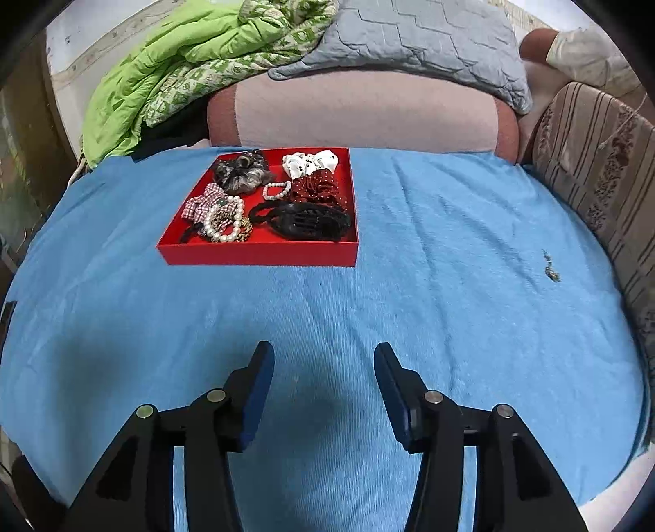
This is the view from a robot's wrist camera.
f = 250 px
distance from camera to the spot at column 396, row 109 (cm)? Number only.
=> 43.3
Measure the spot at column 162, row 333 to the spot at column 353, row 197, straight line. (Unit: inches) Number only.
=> 10.4
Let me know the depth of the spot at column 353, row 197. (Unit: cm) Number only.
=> 28.8
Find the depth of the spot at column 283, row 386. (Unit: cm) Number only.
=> 19.3
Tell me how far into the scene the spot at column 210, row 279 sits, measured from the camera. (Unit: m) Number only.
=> 0.262
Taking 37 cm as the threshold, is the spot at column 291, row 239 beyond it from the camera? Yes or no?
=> No.
